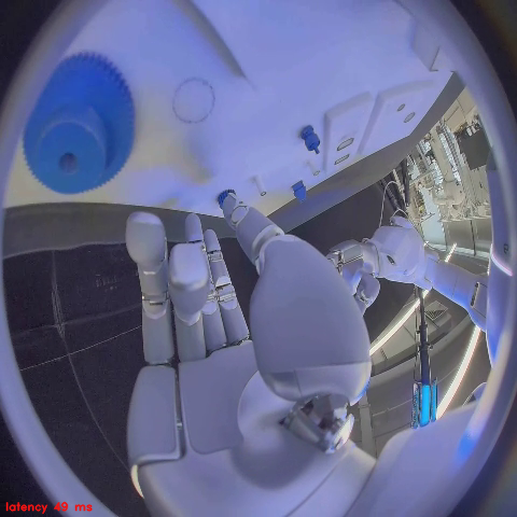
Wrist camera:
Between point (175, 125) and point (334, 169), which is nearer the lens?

point (175, 125)

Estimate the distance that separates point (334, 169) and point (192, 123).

230 millimetres

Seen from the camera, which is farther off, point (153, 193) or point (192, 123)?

point (153, 193)

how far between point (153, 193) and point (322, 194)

369 millimetres

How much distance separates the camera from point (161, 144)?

67 millimetres

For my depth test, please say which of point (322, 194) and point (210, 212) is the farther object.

point (322, 194)

